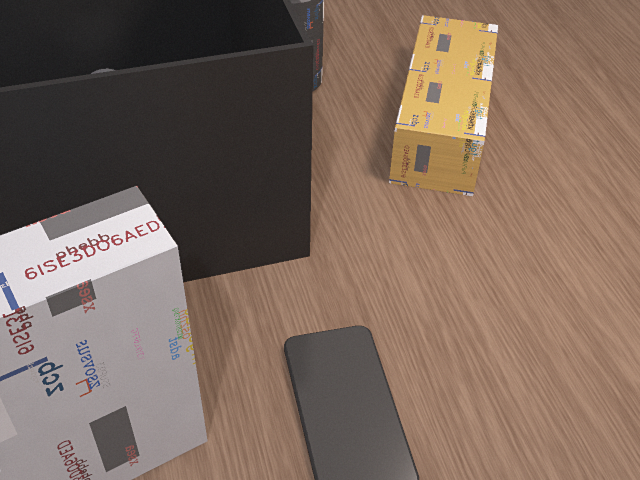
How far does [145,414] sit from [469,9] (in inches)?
27.79

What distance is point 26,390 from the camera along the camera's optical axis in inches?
18.35

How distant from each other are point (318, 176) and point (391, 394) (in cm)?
26.3

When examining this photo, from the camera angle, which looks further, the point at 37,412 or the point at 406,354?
the point at 406,354

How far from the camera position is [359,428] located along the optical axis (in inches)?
24.02

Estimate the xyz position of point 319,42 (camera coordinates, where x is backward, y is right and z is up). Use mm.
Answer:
(-865, -1, 207)

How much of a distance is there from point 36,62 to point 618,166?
60.6 centimetres

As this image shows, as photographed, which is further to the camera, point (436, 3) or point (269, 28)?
point (436, 3)

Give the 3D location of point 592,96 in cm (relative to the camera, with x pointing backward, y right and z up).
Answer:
(-91.5, 30.2, 15.9)

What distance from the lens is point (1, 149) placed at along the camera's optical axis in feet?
1.860

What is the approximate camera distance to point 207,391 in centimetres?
63.9

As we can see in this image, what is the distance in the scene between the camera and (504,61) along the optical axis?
958 mm

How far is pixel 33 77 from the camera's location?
2.837 feet

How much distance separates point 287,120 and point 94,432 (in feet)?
0.861

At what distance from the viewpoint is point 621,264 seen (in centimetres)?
74.1

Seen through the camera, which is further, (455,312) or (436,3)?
(436,3)

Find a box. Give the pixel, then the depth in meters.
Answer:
[445,106], 0.781 meters

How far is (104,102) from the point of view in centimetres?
56.4
